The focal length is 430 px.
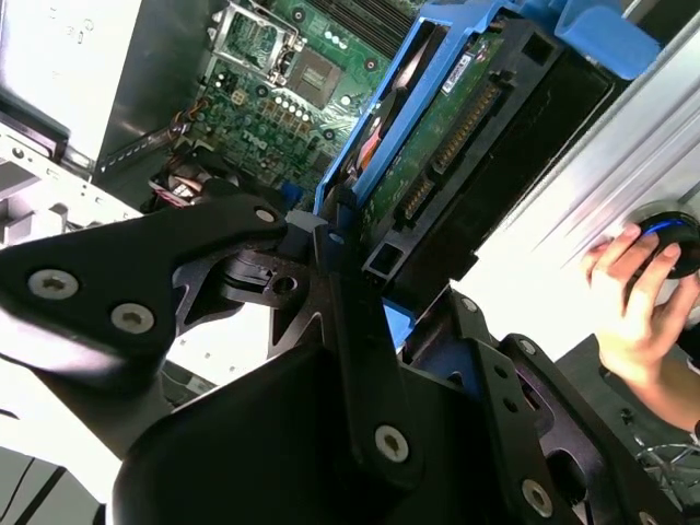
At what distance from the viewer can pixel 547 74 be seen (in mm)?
100

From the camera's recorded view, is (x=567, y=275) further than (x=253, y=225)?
Yes

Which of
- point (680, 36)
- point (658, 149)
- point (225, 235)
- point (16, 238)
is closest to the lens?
point (225, 235)

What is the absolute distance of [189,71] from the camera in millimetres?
380

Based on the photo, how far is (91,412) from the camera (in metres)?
0.063

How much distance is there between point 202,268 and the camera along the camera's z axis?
0.093m

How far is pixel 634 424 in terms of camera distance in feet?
5.324

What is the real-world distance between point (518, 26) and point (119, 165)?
0.335 m

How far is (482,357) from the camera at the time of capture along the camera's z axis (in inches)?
3.91

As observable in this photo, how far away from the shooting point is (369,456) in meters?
0.061

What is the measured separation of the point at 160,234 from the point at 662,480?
206.0cm

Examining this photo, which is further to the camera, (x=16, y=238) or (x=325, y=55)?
(x=16, y=238)

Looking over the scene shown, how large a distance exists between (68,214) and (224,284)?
0.521m

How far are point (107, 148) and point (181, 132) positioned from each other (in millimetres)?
122

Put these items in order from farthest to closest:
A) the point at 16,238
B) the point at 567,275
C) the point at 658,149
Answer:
the point at 16,238 → the point at 567,275 → the point at 658,149

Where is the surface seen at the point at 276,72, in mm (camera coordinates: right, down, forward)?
(-67, -173, 397)

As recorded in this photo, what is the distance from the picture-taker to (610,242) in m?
0.450

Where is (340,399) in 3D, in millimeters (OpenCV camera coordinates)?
(-1, 23, 70)

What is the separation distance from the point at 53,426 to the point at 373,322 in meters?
0.058

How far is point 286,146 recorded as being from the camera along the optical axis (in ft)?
1.423

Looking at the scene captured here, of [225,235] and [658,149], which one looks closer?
[225,235]

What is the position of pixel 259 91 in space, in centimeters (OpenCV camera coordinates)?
(-8.4, -16.0, 40.9)

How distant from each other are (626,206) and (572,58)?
41.0cm
